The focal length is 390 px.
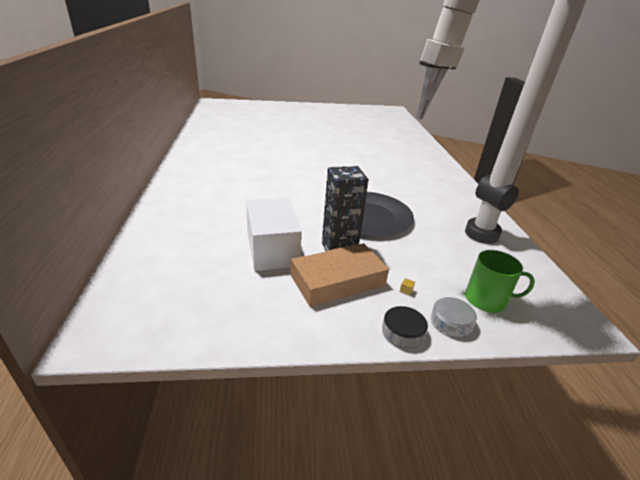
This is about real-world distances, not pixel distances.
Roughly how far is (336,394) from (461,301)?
2.355ft

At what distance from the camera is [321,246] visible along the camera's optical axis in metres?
0.991

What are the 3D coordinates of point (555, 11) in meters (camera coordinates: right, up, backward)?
(0.477, 0.463, -0.784)

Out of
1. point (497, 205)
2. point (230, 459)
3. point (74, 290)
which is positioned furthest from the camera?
point (230, 459)

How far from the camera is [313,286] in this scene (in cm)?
78.7

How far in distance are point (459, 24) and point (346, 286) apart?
517mm

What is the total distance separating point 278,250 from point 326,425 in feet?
2.269

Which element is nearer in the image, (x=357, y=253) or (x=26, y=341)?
(x=26, y=341)

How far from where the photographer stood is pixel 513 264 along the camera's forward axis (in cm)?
82.9

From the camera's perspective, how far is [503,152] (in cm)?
94.4

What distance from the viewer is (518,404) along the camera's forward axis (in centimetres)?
135.4

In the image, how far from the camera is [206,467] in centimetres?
111.7

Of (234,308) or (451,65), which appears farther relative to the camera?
(234,308)

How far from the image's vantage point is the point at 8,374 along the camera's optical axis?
4.340 ft

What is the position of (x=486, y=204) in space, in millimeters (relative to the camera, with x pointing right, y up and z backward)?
(436, 93, -1015)

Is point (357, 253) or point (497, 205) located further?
point (497, 205)

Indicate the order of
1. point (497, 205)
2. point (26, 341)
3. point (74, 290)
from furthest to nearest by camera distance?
1. point (497, 205)
2. point (74, 290)
3. point (26, 341)

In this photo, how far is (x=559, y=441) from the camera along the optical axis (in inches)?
49.28

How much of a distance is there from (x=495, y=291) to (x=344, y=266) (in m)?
0.315

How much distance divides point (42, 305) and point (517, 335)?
34.79 inches

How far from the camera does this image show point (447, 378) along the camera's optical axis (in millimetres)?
1425

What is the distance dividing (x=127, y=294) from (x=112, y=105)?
18.92 inches

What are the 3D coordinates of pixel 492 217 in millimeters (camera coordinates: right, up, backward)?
(455, 59, -1023)
